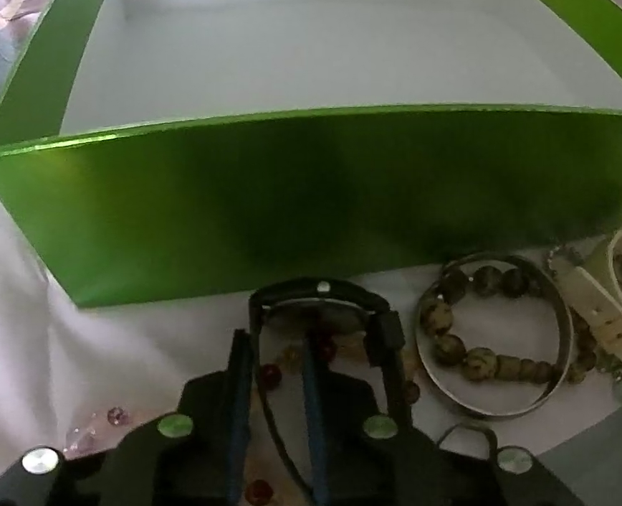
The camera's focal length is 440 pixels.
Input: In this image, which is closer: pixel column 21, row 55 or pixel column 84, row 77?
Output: pixel column 21, row 55
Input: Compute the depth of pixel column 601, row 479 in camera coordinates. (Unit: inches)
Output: 4.6
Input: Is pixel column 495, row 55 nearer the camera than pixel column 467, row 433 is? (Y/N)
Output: N.
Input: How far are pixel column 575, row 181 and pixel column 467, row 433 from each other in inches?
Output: 3.5
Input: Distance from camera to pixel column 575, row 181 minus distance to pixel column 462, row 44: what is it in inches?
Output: -4.7
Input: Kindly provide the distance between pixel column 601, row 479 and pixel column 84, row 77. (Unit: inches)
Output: 10.0
